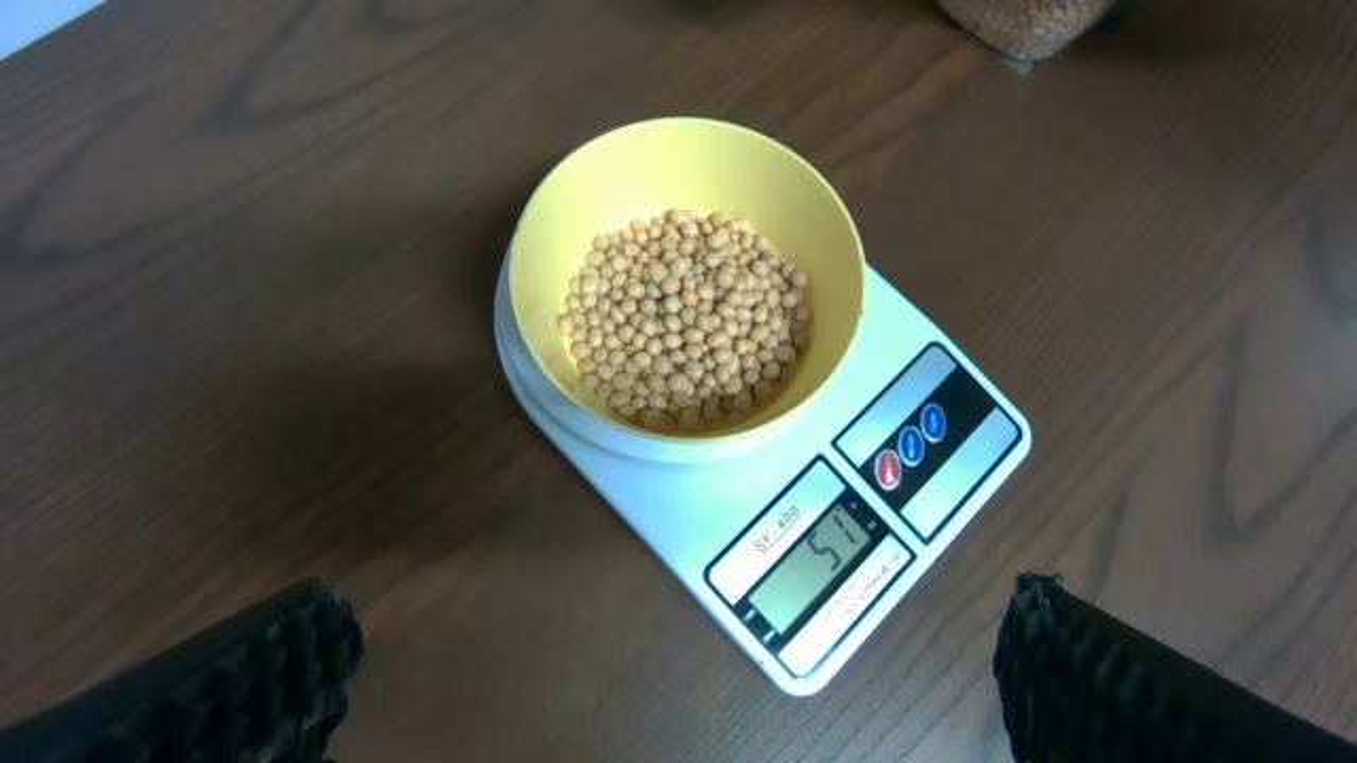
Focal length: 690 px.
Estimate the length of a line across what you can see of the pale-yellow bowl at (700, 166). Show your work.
True size ≈ 12.1 cm
Edge pixels: (531, 201), (842, 357)
Size in the image = √((842 - 531)² + (357 - 201)²) = 348 px
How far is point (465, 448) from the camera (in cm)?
29.3
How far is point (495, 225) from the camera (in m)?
0.328
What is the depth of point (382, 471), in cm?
28.7
